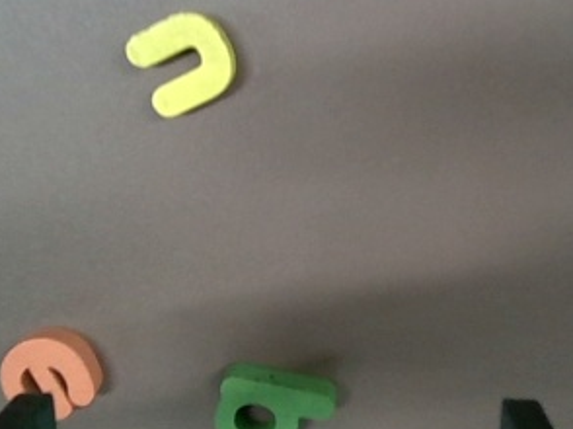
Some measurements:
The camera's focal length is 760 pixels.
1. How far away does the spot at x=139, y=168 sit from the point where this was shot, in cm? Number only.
20.9
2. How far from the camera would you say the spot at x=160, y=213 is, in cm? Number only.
21.2
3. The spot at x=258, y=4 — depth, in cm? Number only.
19.4
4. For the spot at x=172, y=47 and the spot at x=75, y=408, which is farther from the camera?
spot at x=75, y=408
